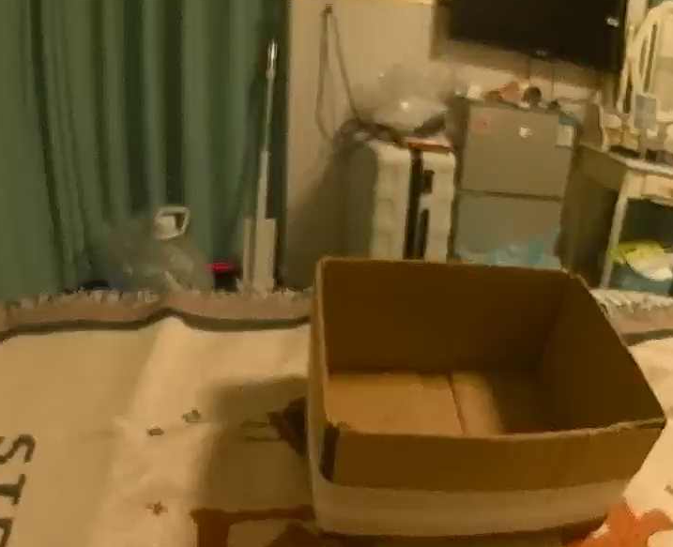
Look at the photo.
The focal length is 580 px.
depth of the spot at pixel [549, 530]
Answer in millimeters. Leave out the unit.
364
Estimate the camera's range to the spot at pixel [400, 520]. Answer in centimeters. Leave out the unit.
32.0
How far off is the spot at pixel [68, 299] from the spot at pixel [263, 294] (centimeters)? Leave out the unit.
21.4
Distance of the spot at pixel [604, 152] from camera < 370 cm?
yes
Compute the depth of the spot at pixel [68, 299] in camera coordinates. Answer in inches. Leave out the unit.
22.8
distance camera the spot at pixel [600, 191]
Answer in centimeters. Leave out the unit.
201.2
